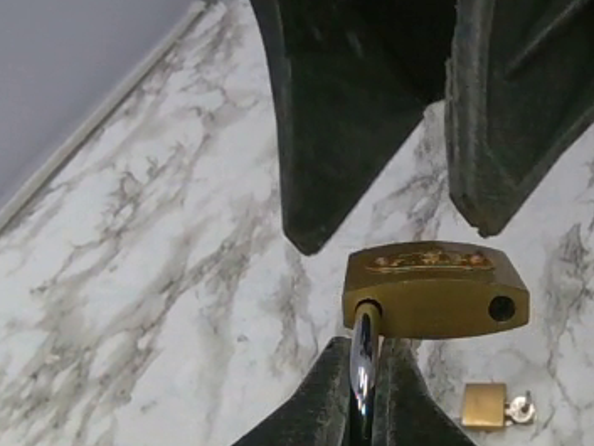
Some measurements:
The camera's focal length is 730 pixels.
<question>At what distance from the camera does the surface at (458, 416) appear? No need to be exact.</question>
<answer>The depth is 18 inches.</answer>
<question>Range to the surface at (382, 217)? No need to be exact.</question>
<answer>The surface at (382, 217) sits about 23 inches away.</answer>
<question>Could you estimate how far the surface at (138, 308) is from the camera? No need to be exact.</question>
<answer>Maybe 23 inches.</answer>
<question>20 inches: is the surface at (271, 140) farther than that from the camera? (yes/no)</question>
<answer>Yes</answer>
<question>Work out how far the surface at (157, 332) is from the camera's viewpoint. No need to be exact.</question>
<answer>Somewhere near 22 inches.</answer>
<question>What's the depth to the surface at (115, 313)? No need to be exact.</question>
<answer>I'd say 23 inches.</answer>
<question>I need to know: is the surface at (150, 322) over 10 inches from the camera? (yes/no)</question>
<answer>Yes</answer>
